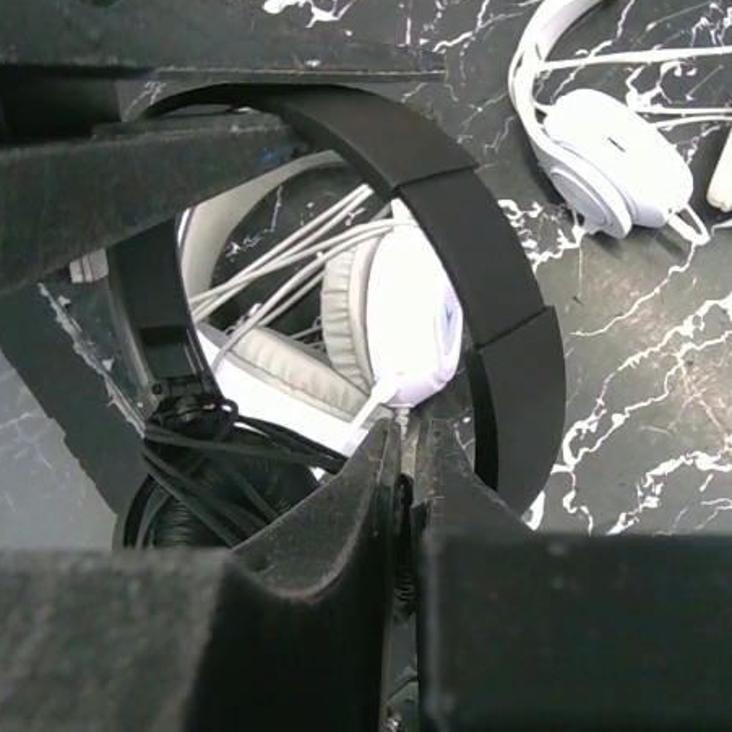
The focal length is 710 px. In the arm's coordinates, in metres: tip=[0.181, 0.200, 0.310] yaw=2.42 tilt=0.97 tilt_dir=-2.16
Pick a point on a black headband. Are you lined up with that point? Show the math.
Black headband: pixel (391, 143)
Where the gripper would land, going straight down: (520, 418)
Gap right in the picture ≈ 0.001 m
Gap up in the picture ≈ 0.054 m
Picture right, in the arm's axes = (cos(yaw), sin(yaw)) = (cos(2.42), sin(2.42)) = (-0.751, 0.661)
Picture up, in the arm's axes = (-sin(yaw), cos(yaw)) = (-0.661, -0.751)
Move = gap right × picture right + gap up × picture up = 0.001 × (-0.751, 0.661) + 0.054 × (-0.661, -0.751) = (-0.036, -0.040) m
Target = tip + move = (0.181, 0.200) + (-0.036, -0.040) = (0.145, 0.160) m
Length of the move = √((-0.036)² + (-0.040)²) = 0.054 m
Lined up (within 0.02 m)? 0.054 ≥ 0.02, so no
